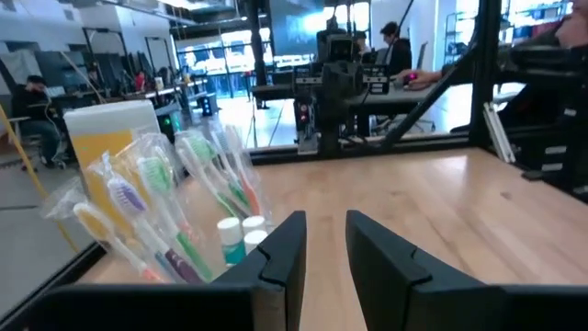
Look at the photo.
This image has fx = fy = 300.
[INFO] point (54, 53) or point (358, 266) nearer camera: point (358, 266)
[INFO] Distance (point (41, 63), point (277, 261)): 491 cm
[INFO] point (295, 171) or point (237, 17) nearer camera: point (295, 171)
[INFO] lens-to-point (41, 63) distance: 362 cm
